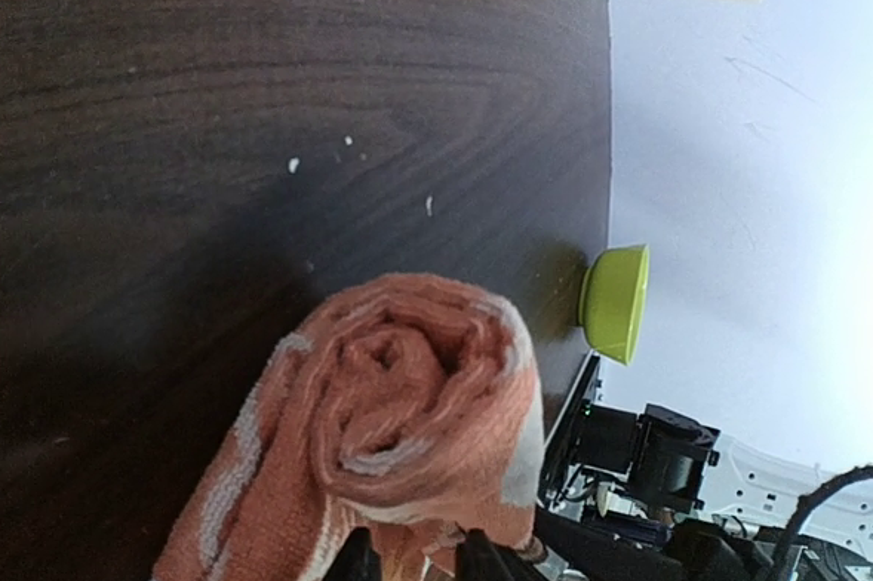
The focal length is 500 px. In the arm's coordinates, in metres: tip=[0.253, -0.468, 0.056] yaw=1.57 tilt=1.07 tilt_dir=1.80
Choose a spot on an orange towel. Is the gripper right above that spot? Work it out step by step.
Orange towel: pixel (390, 418)
Spot straight below the gripper: (256, 481)
Gap right in the picture ≈ 0.008 m
Gap up in the picture ≈ 0.025 m
Picture right, in the arm's axes = (cos(yaw), sin(yaw)) = (cos(1.57), sin(1.57)) = (0.001, 1.000)
Picture up, in the arm's axes = (-sin(yaw), cos(yaw)) = (-1.000, 0.001)
Move = gap right · picture right + gap up · picture up = 0.008 · (0.001, 1.000) + 0.025 · (-1.000, 0.001) = (-0.025, 0.008) m
Goal = tip + move = (0.253, -0.468) + (-0.025, 0.008) = (0.228, -0.460) m
Distance to move = √((-0.025)² + 0.008²) = 0.026 m
Lined up (within 0.02 m)? 0.026 ≥ 0.02, so no
